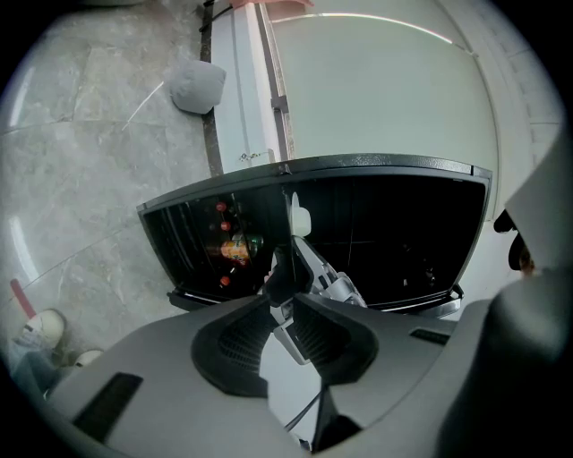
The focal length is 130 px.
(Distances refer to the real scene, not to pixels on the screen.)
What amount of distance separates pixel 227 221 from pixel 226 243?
0.073m

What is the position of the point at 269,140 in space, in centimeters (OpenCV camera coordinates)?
(-8.9, -47.0, 63.5)

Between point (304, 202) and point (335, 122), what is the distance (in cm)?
59.5

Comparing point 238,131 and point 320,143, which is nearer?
point 238,131

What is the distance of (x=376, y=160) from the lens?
0.524 ft

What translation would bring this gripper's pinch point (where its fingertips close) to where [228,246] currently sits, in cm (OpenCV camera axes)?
(-19.3, 0.0, 30.1)

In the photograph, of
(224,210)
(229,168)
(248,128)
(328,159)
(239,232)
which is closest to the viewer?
(328,159)

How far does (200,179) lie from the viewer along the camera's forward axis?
2.025 ft

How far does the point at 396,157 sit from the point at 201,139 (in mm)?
863

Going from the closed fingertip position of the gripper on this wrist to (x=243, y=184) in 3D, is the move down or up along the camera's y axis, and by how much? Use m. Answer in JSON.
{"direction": "up", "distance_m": 0.129}

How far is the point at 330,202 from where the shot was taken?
472 mm

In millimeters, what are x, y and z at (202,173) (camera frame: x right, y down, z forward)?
(-454, -308, 632)

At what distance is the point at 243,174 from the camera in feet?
0.679

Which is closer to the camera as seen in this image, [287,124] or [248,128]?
[248,128]

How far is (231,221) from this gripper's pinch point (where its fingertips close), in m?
0.378

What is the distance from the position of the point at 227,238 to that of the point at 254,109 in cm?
61.7

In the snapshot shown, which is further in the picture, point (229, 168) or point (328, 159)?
point (229, 168)

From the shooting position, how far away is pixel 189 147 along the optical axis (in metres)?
0.521

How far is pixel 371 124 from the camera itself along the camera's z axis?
1.968 feet

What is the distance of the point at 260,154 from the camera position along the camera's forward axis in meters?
0.603

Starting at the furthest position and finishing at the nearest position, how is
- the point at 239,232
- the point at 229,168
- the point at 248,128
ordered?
1. the point at 229,168
2. the point at 248,128
3. the point at 239,232

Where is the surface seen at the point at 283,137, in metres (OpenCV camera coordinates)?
(-0.022, -0.605, 0.782)

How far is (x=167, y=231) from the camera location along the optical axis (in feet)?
1.199

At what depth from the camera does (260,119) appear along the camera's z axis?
533 millimetres

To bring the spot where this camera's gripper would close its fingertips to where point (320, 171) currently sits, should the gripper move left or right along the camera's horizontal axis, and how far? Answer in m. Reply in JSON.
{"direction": "right", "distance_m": 0.040}

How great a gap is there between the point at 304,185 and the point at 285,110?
0.661 m

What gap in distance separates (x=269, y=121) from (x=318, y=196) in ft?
1.866
